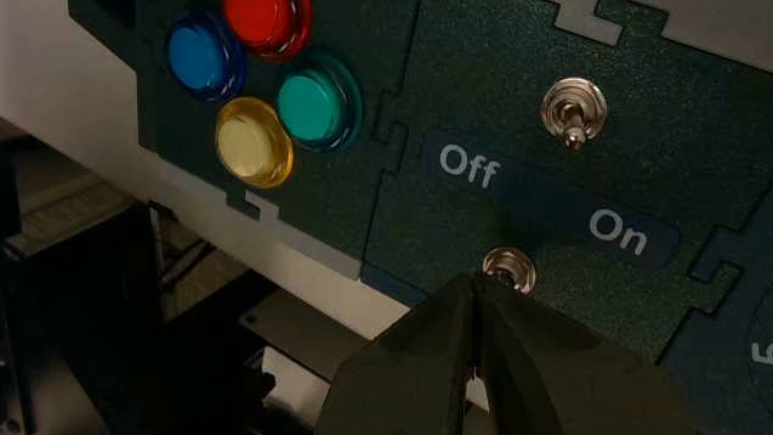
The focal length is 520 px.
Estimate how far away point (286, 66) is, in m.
0.165
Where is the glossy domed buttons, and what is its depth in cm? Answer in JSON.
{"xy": [260, 4], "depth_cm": 15.4}
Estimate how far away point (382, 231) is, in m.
0.176
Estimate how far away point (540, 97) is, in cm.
13.8
